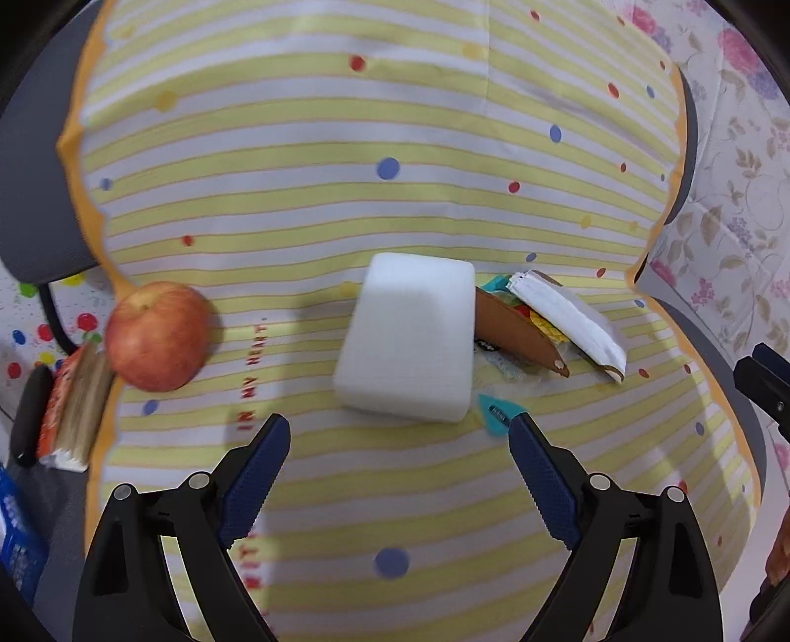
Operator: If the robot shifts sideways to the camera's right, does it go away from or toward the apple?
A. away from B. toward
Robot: A.
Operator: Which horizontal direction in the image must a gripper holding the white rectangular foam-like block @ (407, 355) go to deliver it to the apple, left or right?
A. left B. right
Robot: A.
